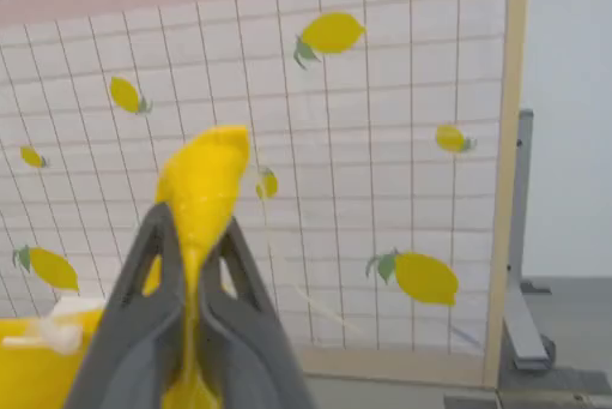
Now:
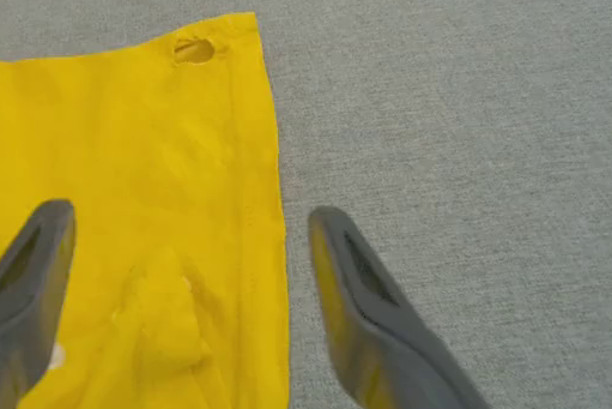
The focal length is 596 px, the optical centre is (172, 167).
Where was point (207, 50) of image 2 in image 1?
out of view
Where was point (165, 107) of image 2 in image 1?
out of view
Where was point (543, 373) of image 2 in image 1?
out of view
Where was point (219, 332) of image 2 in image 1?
out of view
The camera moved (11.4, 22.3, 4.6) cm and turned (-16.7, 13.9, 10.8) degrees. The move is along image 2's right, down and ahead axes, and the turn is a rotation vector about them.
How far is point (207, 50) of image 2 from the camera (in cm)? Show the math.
In image 1: out of view, so can't triangulate
Depth: about 28.0 cm
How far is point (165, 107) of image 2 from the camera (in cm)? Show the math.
In image 1: out of view, so can't triangulate
Depth: about 25.9 cm
